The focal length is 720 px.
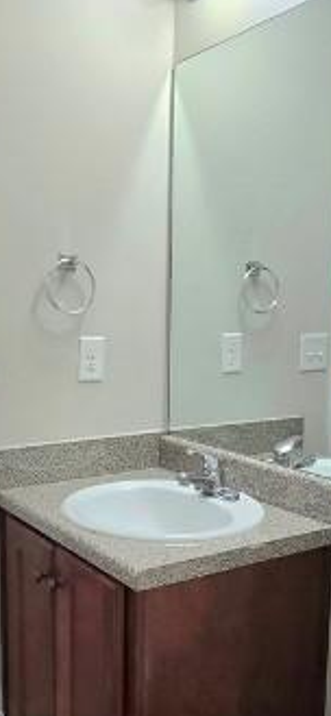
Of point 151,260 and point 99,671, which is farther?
point 151,260

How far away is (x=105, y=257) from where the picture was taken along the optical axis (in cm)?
201

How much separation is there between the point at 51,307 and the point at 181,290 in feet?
1.37

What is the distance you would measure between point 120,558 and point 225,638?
30cm

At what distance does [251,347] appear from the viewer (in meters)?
1.96

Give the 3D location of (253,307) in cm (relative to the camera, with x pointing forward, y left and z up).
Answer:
(195, -23, 13)

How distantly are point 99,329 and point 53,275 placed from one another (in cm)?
21

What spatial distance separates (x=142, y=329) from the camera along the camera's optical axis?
2.10 meters

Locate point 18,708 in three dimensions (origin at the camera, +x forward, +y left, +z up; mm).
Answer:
(1818, 388, -929)

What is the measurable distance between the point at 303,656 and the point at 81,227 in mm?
1201

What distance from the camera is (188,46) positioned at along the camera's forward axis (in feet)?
6.80

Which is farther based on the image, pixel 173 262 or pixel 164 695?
pixel 173 262

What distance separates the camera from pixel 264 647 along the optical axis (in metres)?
1.53

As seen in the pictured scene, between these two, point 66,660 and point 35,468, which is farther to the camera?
point 35,468

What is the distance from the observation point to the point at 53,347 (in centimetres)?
192

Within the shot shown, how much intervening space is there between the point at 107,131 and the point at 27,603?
1267 millimetres

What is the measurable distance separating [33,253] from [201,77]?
680mm

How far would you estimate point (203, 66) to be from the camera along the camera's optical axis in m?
2.03

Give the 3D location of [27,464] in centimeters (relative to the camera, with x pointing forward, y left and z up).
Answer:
(188, 37, -29)

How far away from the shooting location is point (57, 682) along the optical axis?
160cm

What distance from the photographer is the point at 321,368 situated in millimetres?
1707
